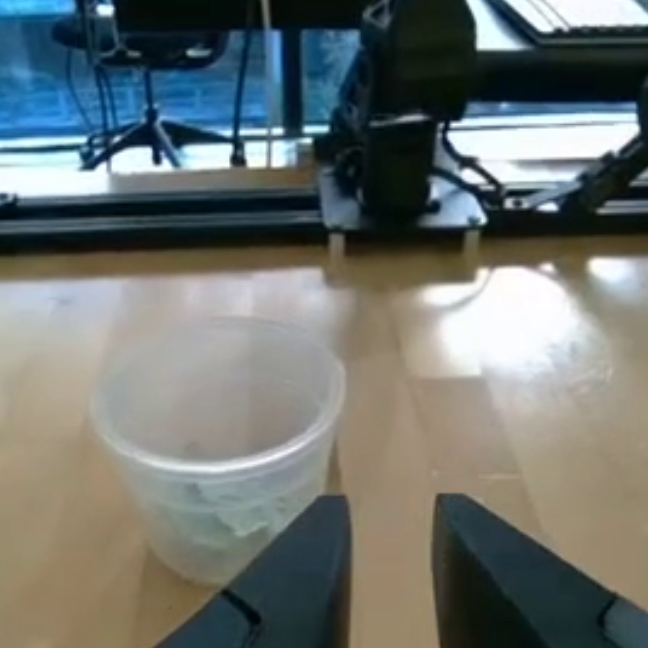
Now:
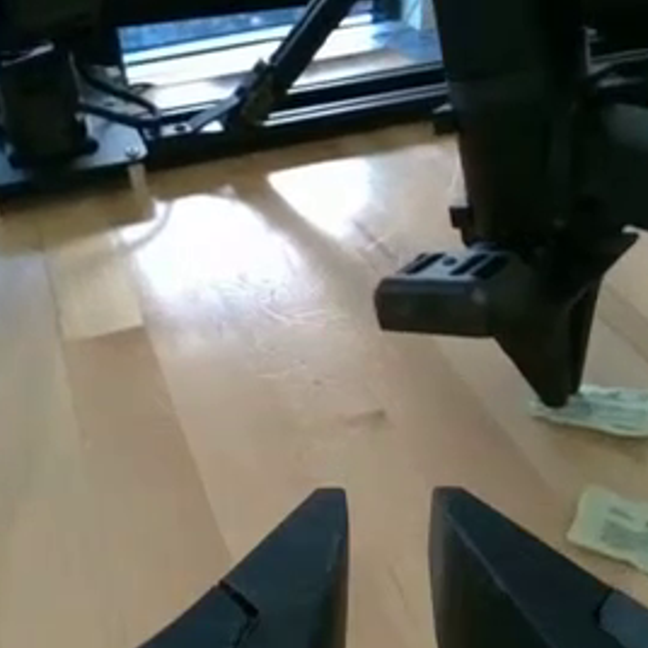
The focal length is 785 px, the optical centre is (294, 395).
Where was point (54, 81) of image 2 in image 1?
[424, 145]
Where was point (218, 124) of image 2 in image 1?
[554, 205]
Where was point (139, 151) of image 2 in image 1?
[479, 218]
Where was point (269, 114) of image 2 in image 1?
[604, 203]
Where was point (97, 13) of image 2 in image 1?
[469, 91]
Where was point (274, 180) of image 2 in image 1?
[596, 264]
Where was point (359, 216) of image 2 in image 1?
out of view
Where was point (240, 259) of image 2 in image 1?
[568, 333]
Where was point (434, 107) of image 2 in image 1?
out of view
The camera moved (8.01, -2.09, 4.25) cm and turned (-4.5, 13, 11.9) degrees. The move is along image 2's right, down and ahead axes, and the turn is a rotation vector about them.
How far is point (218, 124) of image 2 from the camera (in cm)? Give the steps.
Same point in image 1: (554, 205)
Lens distortion: small
Corrected for the turn = (554, 205) rotated by (4.5, -13, -11.9) degrees = (323, 117)
Shift in x = 323 - 218 = 105 px
Pixels from centre = 323 - 294 = 29 px
Depth = (focal length * move right - pixels from centre * move ahead) / shift = (785 * 8.01 - 29 * 4.25) / 105 = (6287.85 - 123.25) / 105 = 6164.6 / 105 = 58.7 cm
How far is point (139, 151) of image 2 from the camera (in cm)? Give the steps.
Same point in image 1: (479, 218)
Lens distortion: small
Corrected for the turn = (479, 218) rotated by (4.5, -13, -11.9) degrees = (254, 140)
Shift in x = 254 - 139 = 115 px
Pixels from centre = 254 - 294 = -40 px
Depth = (focal length * move right - pixels from centre * move ahead) / shift = (785 * 8.01 - (-40) * 4.25) / 115 = (6287.85 - (-170)) / 115 = 6457.85 / 115 = 56.2 cm
